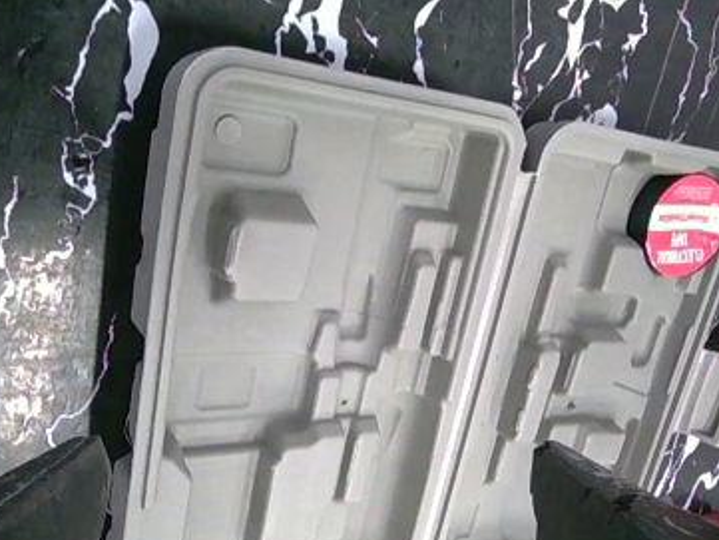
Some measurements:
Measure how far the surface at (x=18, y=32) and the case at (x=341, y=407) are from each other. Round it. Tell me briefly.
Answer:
Somewhere around 15 cm.
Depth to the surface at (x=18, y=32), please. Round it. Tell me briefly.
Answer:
20 cm from the camera.
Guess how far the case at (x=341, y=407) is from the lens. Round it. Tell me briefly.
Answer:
It's about 27 cm away.
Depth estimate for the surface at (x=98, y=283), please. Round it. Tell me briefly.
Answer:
The surface at (x=98, y=283) sits about 23 cm away.
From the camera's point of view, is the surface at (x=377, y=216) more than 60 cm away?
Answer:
no
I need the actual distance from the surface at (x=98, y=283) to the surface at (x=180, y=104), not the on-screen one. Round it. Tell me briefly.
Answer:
Estimated: 6 cm.
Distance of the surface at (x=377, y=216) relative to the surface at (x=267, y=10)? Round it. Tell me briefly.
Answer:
7 cm or so.
